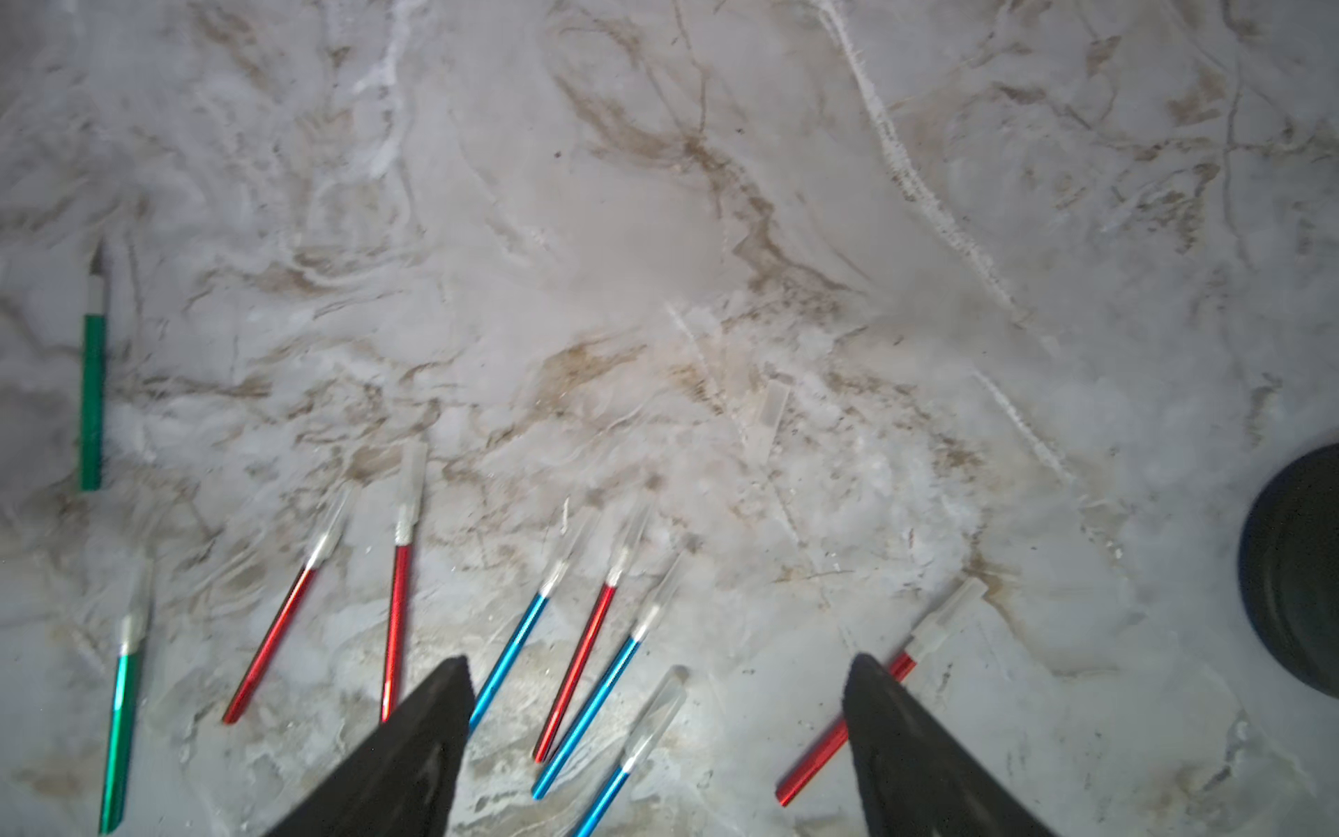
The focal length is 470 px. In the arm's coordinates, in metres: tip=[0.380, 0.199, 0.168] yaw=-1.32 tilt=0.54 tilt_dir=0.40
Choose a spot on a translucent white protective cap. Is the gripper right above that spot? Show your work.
Translucent white protective cap: pixel (671, 692)
Spot straight below the gripper: (687, 542)
Gap right in the picture ≈ -0.008 m
Gap up in the picture ≈ -0.070 m
Picture right, in the arm's axes = (cos(yaw), sin(yaw)) = (cos(-1.32), sin(-1.32)) = (0.248, -0.969)
Picture up, in the arm's axes = (-sin(yaw), cos(yaw)) = (0.969, 0.248)
Move = gap right * picture right + gap up * picture up = -0.008 * (0.248, -0.969) + (-0.070) * (0.969, 0.248) = (-0.070, -0.010) m
Goal = tip + move = (0.380, 0.199) + (-0.070, -0.010) = (0.310, 0.189) m
Distance to move = sqrt((-0.070)^2 + (-0.010)^2) = 0.071 m
Lined up (within 0.02 m)? 0.071 >= 0.02, so no
